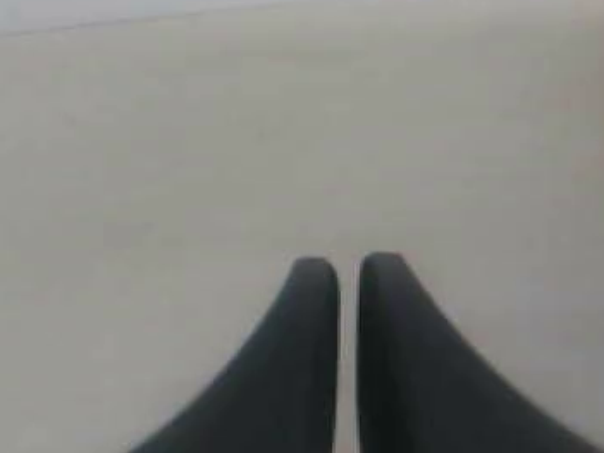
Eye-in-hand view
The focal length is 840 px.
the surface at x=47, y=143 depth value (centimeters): 56.0
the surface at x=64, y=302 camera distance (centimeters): 43.5
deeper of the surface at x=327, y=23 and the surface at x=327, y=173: surface at x=327, y=23
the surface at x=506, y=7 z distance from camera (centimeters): 61.9
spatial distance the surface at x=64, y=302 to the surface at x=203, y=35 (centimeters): 29.1
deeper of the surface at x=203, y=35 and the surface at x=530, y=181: surface at x=203, y=35
